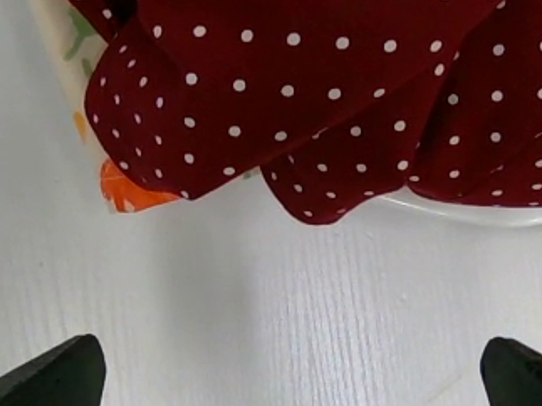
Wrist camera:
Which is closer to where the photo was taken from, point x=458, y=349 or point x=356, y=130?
Point x=356, y=130

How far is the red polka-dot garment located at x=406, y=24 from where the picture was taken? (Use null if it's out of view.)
Approximately 15.9cm

